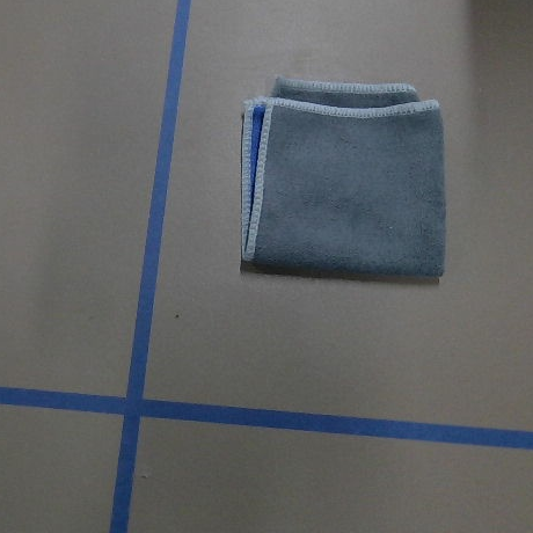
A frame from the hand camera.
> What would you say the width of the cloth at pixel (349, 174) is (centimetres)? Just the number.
12.7
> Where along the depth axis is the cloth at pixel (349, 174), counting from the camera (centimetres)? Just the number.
34.8
